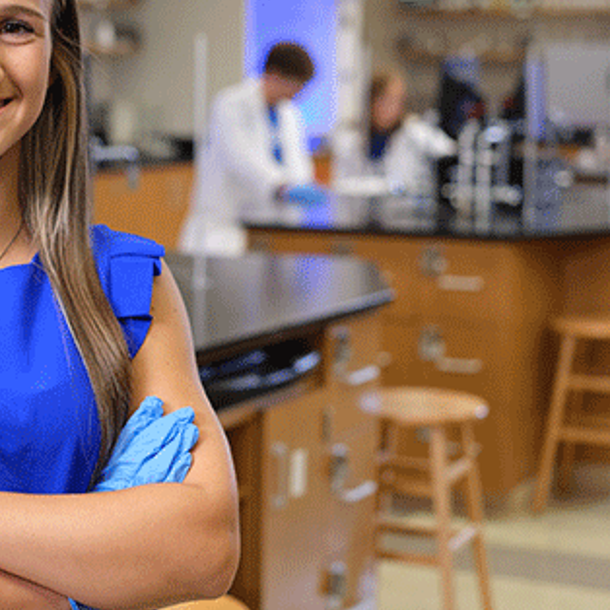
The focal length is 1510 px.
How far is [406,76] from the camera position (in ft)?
40.6

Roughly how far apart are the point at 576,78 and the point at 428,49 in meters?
4.84

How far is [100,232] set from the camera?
1487 mm

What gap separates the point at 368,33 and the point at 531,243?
736cm

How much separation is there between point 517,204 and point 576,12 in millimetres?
6138

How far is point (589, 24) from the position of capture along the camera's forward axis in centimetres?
1176

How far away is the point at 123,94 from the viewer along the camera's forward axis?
9.63 m

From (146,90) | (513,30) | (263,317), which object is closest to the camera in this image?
(263,317)

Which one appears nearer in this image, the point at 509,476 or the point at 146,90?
the point at 509,476

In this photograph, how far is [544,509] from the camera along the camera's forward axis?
541 cm

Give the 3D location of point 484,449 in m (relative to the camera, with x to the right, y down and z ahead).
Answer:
(0.62, 0.50, 5.24)

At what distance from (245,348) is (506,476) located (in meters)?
2.40

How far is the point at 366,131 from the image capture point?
10830mm

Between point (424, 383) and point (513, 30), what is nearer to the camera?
point (424, 383)

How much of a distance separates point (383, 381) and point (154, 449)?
402 cm

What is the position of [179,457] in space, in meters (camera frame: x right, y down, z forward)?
(-0.11, 0.14, 1.39)

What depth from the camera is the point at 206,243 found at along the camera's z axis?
5.85 metres

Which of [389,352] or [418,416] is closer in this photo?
[418,416]

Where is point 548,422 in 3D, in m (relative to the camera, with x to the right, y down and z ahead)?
(0.88, 0.42, 5.51)

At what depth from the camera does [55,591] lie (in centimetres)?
129

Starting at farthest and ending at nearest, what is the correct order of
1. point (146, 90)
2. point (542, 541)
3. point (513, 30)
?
1. point (513, 30)
2. point (146, 90)
3. point (542, 541)

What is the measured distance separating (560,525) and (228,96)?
7.08ft

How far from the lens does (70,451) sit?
1.35m
